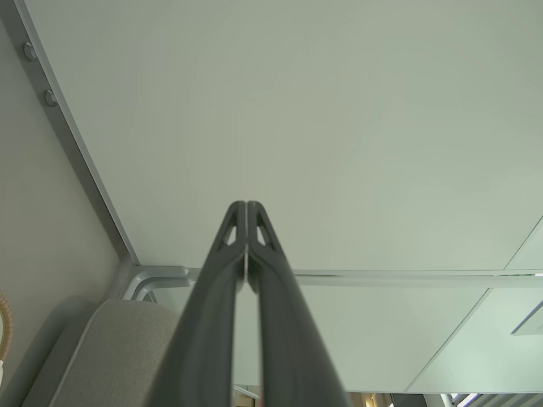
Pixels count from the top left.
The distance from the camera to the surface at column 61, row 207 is 610 millimetres.
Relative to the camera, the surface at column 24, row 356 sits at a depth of 501 millimetres.
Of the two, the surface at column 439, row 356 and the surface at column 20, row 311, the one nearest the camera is the surface at column 20, row 311.
